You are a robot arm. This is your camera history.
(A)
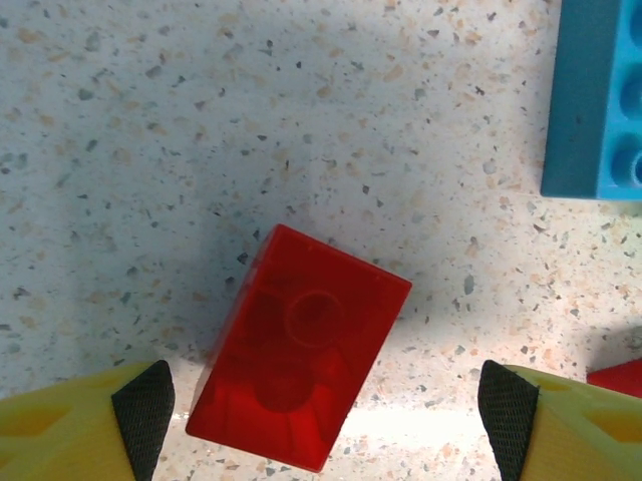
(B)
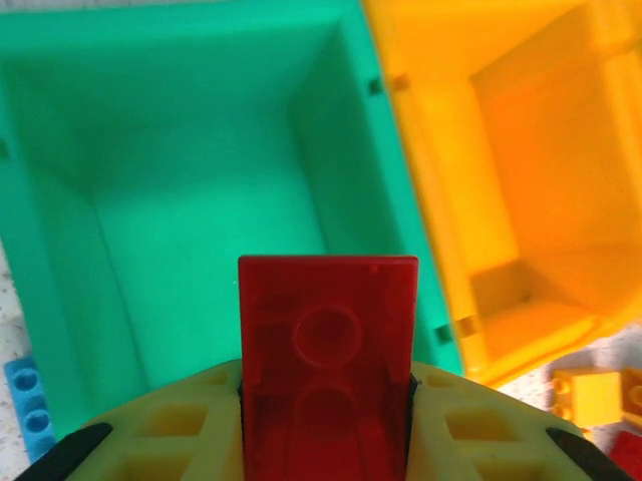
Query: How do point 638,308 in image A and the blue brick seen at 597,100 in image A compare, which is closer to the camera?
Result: the blue brick seen at 597,100 in image A
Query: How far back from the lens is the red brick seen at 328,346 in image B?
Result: 70 mm
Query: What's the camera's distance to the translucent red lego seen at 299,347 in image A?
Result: 83 mm
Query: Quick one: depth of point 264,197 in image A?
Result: 99 mm
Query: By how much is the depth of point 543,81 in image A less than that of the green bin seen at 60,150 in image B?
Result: 26 mm
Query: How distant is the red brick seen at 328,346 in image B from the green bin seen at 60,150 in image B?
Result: 122 mm
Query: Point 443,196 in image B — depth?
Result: 138 mm
